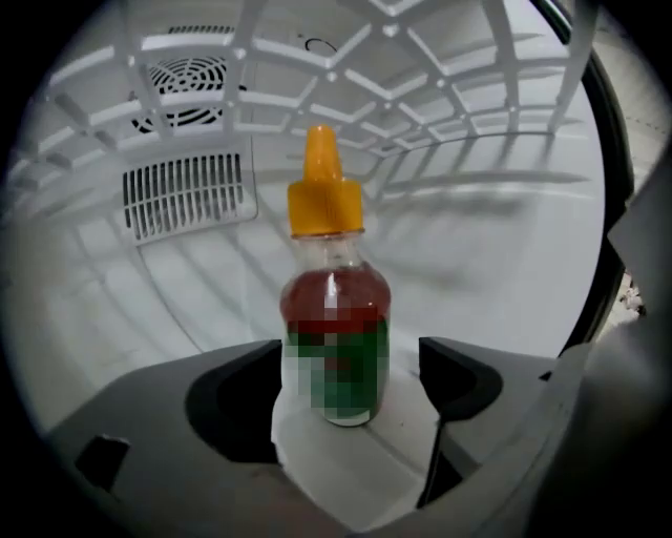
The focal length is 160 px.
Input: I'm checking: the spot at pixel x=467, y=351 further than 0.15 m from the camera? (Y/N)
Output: N
